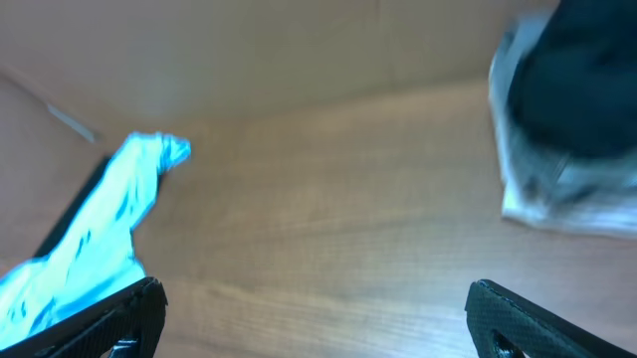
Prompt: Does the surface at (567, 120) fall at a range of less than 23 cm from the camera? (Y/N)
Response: N

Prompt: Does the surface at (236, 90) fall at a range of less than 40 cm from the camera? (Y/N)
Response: N

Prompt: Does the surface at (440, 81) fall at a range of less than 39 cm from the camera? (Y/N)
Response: N

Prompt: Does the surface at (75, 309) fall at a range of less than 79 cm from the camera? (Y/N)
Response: Y

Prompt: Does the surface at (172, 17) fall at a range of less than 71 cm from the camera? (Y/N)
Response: Y

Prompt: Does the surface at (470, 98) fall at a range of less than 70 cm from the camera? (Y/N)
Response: Y

